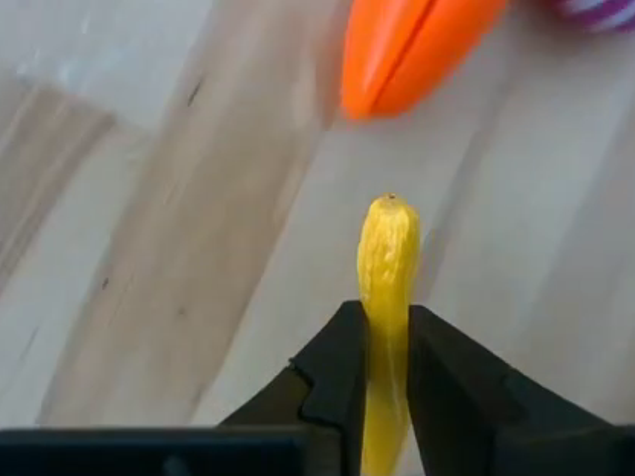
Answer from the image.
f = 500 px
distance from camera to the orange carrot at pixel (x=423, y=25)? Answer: Around 110 millimetres.
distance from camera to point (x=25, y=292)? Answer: Around 124 millimetres.
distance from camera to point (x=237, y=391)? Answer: Around 140 millimetres.
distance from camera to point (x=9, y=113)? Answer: Around 121 millimetres.
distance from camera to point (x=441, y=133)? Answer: Around 155 millimetres.
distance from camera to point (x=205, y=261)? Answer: Around 136 millimetres.
